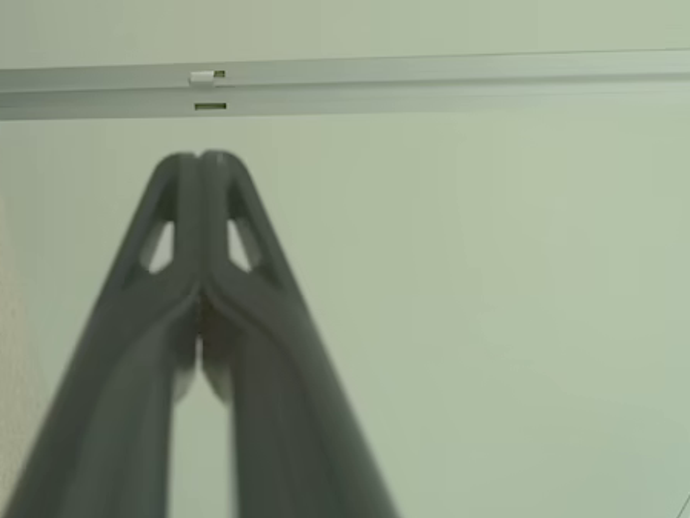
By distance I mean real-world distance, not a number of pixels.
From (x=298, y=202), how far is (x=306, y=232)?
4.4 cm

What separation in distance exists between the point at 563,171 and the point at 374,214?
0.641 feet

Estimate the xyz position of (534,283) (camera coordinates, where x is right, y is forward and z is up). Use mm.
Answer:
(210, 940, -25)

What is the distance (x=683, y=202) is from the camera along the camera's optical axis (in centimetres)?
87.7

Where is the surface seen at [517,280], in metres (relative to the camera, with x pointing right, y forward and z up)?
(0.191, 0.935, -0.022)

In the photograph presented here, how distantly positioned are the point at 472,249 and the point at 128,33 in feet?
1.474

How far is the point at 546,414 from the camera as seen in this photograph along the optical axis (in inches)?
43.10

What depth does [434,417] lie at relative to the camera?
108.2 cm

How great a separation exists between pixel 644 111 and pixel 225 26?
16.38 inches

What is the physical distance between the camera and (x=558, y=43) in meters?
0.730

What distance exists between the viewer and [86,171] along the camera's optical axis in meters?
0.785

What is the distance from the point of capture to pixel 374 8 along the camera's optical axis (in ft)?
2.265

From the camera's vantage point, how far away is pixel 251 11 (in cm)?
68.2

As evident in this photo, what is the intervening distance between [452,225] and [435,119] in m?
0.139

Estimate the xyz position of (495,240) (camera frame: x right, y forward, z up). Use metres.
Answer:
(0.162, 0.891, 0.022)

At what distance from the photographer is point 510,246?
35.42 inches

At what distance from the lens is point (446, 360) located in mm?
1011
